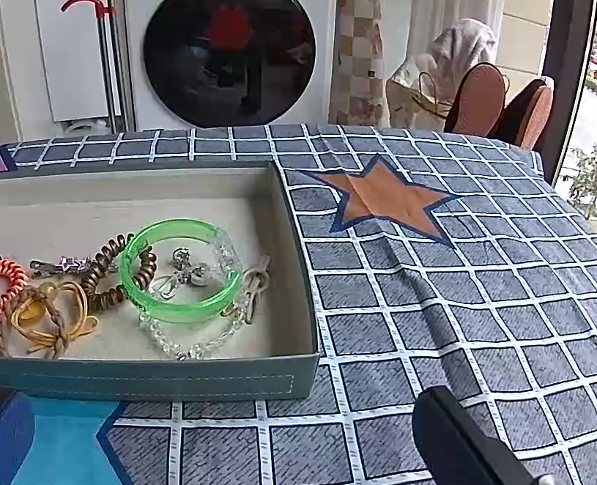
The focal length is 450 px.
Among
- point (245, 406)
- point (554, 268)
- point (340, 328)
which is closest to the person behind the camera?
point (245, 406)

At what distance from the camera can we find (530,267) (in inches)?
13.33

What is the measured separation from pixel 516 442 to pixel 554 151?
1082 millimetres

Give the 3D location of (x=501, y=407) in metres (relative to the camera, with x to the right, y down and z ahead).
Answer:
(0.118, 0.089, 0.224)

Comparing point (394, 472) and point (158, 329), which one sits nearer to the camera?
point (394, 472)

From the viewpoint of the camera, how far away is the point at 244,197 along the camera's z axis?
1.254 ft

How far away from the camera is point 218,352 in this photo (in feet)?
0.798

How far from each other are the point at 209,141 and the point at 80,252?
22.4 cm

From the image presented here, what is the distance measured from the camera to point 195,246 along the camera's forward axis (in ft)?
1.049

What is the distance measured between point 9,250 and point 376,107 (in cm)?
132.9

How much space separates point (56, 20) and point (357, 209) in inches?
45.47

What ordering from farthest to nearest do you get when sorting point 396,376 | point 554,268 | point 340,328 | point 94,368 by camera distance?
1. point 554,268
2. point 340,328
3. point 396,376
4. point 94,368

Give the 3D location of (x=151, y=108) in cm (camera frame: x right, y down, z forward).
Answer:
(-42.5, -40.5, 124.6)

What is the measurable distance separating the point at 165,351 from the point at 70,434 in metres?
0.070

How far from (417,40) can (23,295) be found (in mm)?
1237

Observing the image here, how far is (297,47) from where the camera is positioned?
1.232 m

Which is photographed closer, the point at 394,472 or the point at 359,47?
the point at 394,472

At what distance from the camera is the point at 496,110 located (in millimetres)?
835

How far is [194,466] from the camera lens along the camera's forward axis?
0.609 ft

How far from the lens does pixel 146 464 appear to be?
183 millimetres

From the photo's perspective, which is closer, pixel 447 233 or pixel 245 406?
pixel 245 406

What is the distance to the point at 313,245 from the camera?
0.339 metres

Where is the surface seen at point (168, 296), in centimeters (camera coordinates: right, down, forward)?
(-8.0, 3.4, 27.1)
